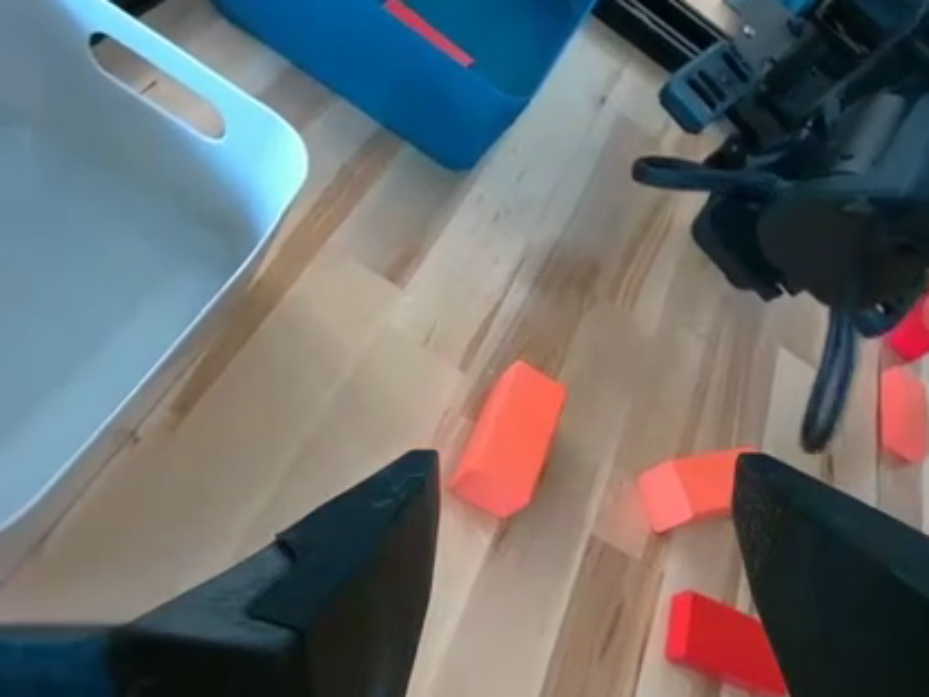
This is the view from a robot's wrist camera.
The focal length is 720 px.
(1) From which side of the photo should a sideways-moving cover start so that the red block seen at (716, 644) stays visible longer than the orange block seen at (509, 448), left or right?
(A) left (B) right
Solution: (A)
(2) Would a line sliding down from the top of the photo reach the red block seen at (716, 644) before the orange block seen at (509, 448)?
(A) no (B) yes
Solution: (A)
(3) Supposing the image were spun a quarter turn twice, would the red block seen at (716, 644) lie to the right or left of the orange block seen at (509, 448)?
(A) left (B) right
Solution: (A)
